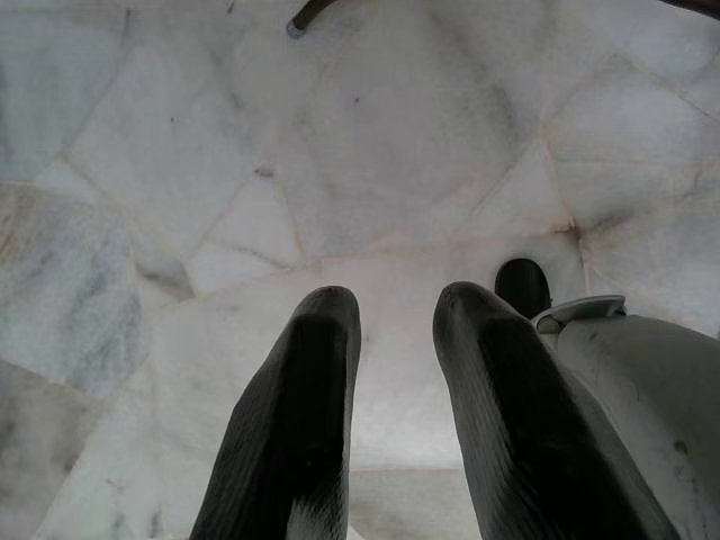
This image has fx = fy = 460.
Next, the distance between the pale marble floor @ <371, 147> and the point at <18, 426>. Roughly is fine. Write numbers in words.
Thirty-two inches.
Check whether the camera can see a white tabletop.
No.
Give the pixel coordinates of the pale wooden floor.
Not in the image.
